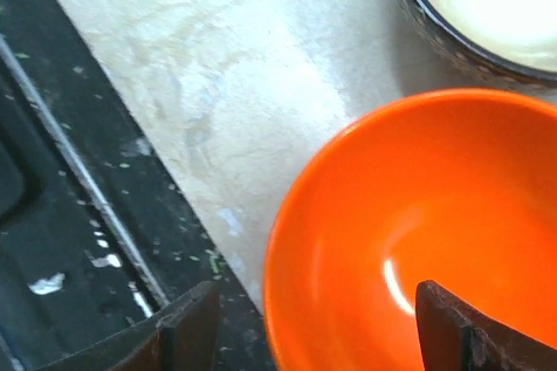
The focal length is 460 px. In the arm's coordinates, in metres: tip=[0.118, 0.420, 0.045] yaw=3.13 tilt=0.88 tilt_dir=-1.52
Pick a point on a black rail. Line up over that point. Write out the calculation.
Black rail: pixel (8, 131)
Spot straight below the gripper: (316, 291)
Gap right in the image ≈ -0.132 m
Gap up in the image ≈ 0.063 m
Image right, in the arm's axes = (cos(yaw), sin(yaw)) = (cos(3.13), sin(3.13)) = (-1.000, 0.012)
Image up, in the arm's axes = (-sin(yaw), cos(yaw)) = (-0.012, -1.000)
Move = gap right · image right + gap up · image up = -0.132 · (-1.000, 0.012) + 0.063 · (-0.012, -1.000) = (0.131, -0.065) m
Goal = tip + move = (0.118, 0.420) + (0.131, -0.065) = (0.249, 0.355) m
Length of the move = √(0.131² + (-0.065)²) = 0.146 m
Lined up already (within 0.02 m)? 0.146 ≥ 0.02, so no
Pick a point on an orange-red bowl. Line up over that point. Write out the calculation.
Orange-red bowl: pixel (488, 236)
Spot straight below the gripper: (316, 291)
Gap right in the image ≈ 0.057 m
Gap up in the image ≈ 0.018 m
Image right, in the arm's axes = (cos(yaw), sin(yaw)) = (cos(3.13), sin(3.13)) = (-1.000, 0.012)
Image up, in the arm's axes = (-sin(yaw), cos(yaw)) = (-0.012, -1.000)
Move = gap right · image right + gap up · image up = 0.057 · (-1.000, 0.012) + 0.018 · (-0.012, -1.000) = (-0.057, -0.017) m
Goal = tip + move = (0.118, 0.420) + (-0.057, -0.017) = (0.061, 0.403) m
Length of the move = √((-0.057)² + (-0.017)²) = 0.059 m
Lined up already (within 0.02 m)? 0.059 ≥ 0.02, so no
